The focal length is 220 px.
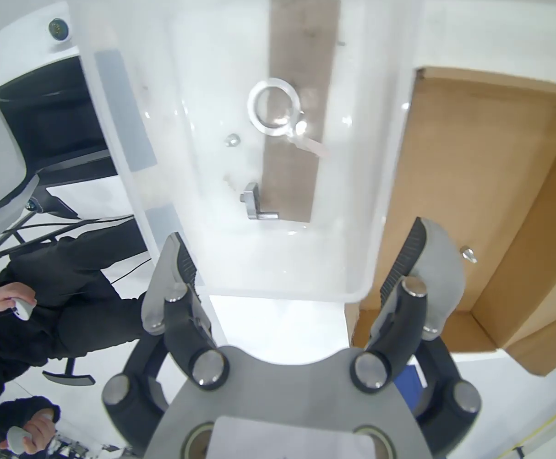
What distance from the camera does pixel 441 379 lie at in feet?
0.225

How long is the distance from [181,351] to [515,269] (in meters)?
0.388

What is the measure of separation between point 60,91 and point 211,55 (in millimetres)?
622

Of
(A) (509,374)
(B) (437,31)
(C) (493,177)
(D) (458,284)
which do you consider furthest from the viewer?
(A) (509,374)

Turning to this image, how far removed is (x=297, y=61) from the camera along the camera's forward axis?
188mm

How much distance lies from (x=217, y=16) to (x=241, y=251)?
0.829ft

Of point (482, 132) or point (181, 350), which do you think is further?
point (482, 132)

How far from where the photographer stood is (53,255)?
65.6cm

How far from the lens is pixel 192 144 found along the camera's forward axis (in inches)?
9.32

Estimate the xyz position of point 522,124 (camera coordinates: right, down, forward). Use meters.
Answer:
(0.241, -0.102, 0.186)

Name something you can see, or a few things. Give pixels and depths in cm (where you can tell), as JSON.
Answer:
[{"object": "white ring", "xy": [273, 106]}, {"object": "clear plastic tray", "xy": [375, 246]}, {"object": "brown cardboard strip", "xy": [297, 125], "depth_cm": 21.7}, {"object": "small bolt", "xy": [232, 139], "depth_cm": 23.0}, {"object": "metal L-shaped bracket", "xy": [256, 204], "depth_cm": 25.3}]

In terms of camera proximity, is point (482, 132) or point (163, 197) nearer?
point (482, 132)

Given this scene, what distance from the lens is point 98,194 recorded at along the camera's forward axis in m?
0.680

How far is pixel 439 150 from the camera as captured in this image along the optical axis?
0.684 feet

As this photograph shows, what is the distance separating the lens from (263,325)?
39.4 cm

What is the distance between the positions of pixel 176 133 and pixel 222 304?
269 millimetres

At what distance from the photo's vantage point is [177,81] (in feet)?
0.672

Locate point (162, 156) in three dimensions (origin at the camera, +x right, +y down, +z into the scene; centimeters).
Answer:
(-12.9, -8.3, 24.6)
